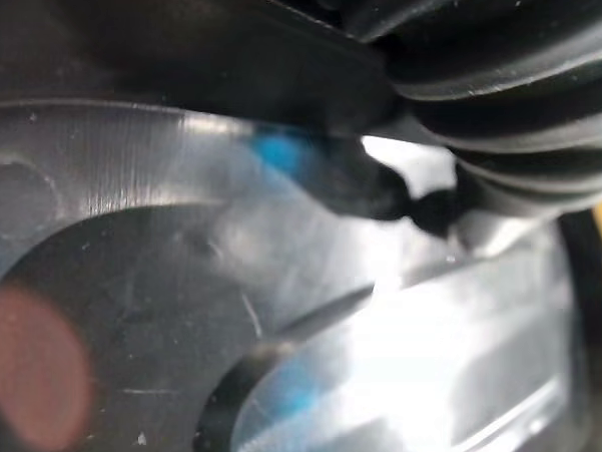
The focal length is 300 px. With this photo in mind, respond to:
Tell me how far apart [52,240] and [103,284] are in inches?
0.66

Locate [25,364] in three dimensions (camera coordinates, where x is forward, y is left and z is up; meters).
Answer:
(0.076, 0.068, -0.034)

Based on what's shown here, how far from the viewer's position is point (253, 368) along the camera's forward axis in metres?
0.094

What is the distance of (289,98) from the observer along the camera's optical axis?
92 millimetres

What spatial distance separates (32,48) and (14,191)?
0.035 metres

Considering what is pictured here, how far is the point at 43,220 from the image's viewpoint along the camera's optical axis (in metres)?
0.083

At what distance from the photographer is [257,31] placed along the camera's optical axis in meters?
0.068

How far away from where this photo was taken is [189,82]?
3.33 inches

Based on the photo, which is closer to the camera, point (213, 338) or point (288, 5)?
point (288, 5)

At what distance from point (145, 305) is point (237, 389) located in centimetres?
3.7

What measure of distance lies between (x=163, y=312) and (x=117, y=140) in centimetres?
5.1

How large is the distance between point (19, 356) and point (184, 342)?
0.124ft

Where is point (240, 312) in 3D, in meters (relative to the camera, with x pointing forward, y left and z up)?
(0.095, 0.019, -0.027)

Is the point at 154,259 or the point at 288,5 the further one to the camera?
the point at 154,259

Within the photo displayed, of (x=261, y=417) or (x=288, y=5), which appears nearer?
(x=288, y=5)

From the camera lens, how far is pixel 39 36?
0.066 meters

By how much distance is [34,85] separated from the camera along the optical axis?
0.263 ft

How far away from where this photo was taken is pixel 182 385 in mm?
88

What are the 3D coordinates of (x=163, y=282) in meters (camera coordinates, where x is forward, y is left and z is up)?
(0.089, 0.040, -0.016)

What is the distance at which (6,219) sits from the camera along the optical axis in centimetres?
7.9
